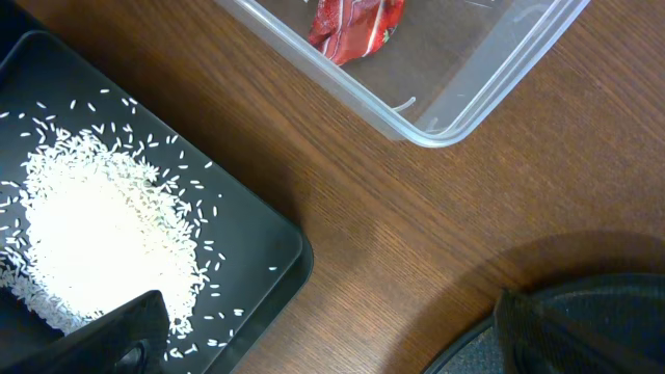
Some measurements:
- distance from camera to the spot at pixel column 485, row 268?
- 0.252 m
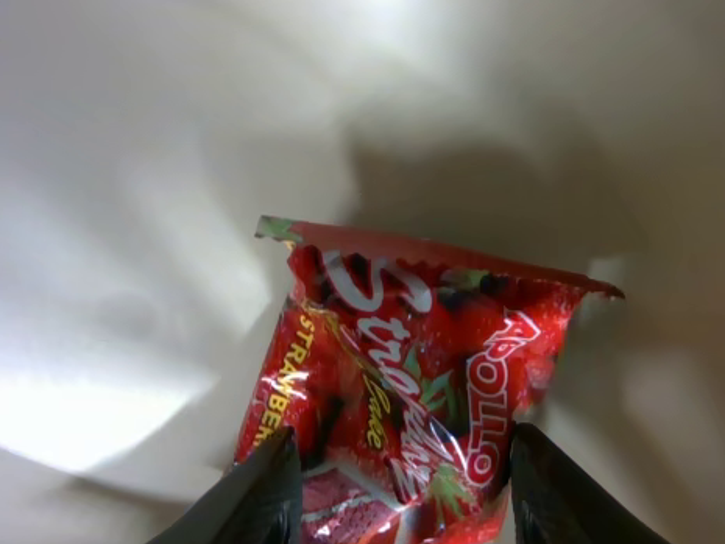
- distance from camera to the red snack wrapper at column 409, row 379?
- 0.078 m
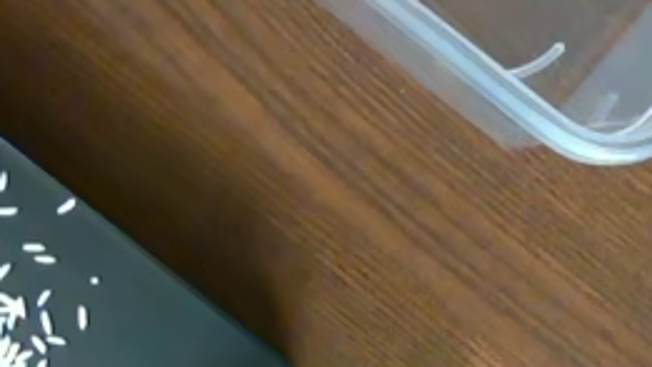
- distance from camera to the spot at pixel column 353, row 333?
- 0.245 m
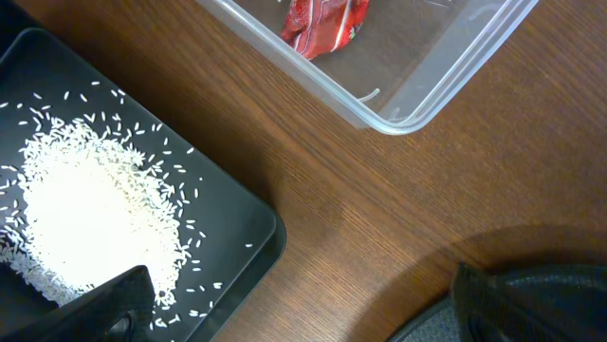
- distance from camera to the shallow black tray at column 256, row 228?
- 0.244 m
